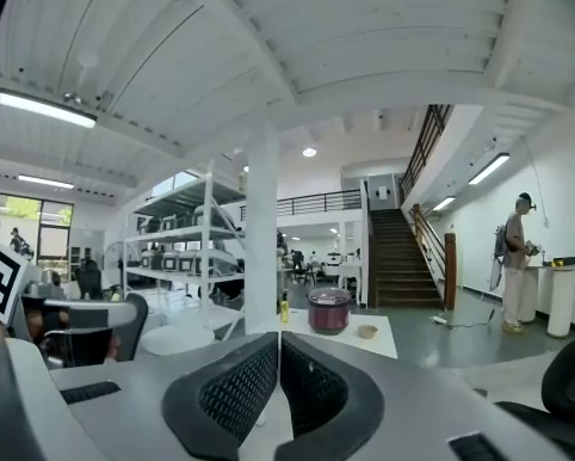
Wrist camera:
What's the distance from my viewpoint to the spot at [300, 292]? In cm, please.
Somewhere near 459.1 cm.

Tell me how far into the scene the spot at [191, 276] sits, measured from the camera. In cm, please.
That's 143.6 cm.

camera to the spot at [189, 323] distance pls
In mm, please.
About 1279 mm.

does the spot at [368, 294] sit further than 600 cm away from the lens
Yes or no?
No.

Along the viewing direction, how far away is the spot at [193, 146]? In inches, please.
Roughly 93.4 in.

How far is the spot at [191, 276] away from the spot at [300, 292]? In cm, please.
359.1 cm or so.

